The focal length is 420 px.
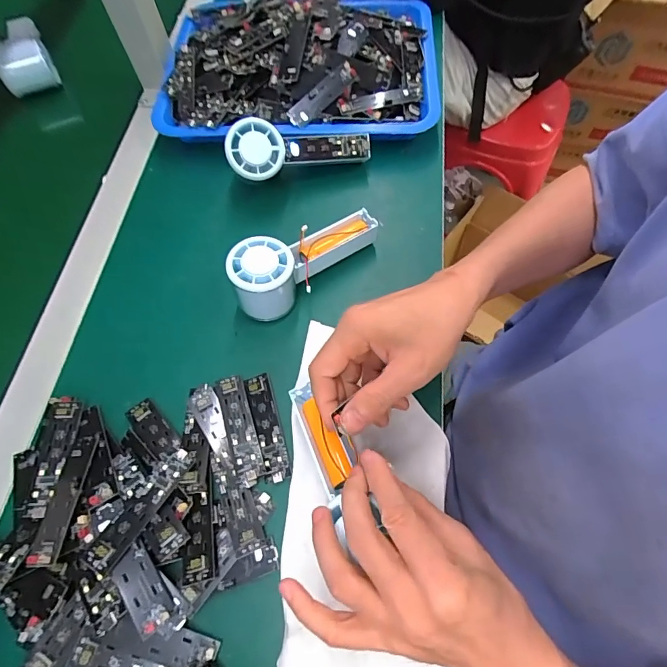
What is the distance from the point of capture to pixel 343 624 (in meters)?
0.235

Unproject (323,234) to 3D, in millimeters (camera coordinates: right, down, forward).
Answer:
(-9, -95, 397)

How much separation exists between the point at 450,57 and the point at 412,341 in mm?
754

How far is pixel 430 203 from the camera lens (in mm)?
457

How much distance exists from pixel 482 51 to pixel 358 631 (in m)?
0.973

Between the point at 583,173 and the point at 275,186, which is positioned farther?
the point at 275,186

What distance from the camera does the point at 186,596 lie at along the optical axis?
0.970 feet

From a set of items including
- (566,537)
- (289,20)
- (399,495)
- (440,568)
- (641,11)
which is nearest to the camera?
(440,568)

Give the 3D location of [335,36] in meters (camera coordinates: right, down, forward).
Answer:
(0.002, -0.330, 0.462)

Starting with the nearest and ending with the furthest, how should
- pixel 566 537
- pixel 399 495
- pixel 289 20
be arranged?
pixel 399 495
pixel 566 537
pixel 289 20

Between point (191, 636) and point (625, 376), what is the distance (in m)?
0.329

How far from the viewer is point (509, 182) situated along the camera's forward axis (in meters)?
0.959

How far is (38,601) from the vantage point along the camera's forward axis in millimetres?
298

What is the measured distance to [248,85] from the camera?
18.72 inches

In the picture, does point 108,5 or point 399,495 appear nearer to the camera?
point 399,495

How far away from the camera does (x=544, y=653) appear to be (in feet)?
0.763

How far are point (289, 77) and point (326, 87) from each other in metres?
0.041

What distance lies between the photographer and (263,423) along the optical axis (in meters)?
0.353

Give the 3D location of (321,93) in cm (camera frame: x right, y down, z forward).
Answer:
(-1.3, -26.5, 46.1)

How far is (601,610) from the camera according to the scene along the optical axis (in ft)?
0.989

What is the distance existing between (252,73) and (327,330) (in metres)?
0.307

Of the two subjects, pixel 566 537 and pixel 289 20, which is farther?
pixel 289 20

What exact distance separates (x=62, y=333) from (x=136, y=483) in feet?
0.596
